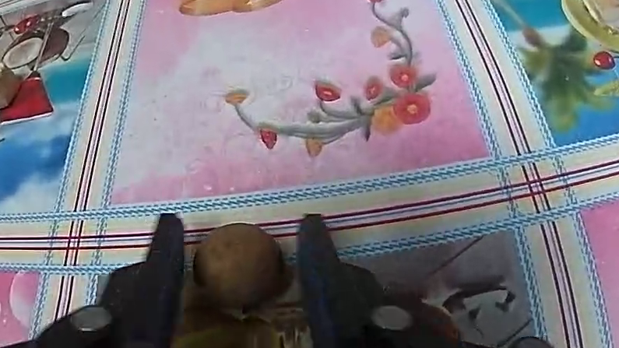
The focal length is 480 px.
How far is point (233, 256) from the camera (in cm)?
11.2
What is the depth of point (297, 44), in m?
0.176
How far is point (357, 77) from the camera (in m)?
0.159
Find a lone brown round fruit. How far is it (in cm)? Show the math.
Pixel: (239, 266)
Edges: (197, 285), (280, 247)
Size in pixels = sqrt((280 - 197)^2 + (285 - 247)^2) = 91 px
Real size: about 2.3 cm
Distance from the camera = focal length * real size / size in pixels = 480 * 2.3 / 91 = 12.1 cm
